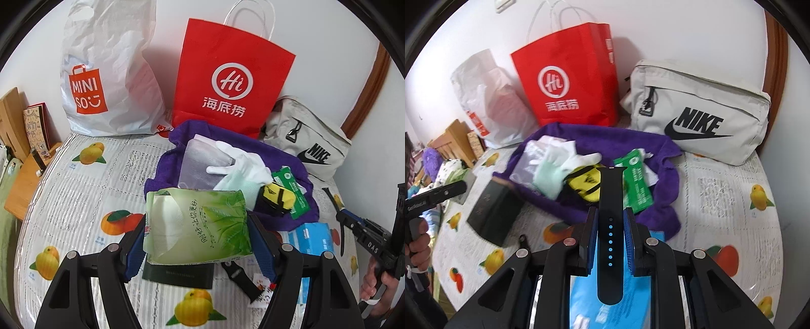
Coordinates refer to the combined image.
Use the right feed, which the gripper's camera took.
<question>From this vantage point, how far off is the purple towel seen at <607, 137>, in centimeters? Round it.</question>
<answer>35</answer>
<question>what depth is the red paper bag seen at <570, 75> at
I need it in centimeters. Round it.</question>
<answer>28</answer>
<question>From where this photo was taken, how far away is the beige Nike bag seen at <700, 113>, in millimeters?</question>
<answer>244</answer>
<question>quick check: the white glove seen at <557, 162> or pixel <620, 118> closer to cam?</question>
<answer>white glove seen at <557, 162></answer>
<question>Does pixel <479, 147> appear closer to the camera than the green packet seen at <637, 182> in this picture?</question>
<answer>No</answer>
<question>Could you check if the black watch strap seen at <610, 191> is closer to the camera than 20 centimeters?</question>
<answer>Yes</answer>
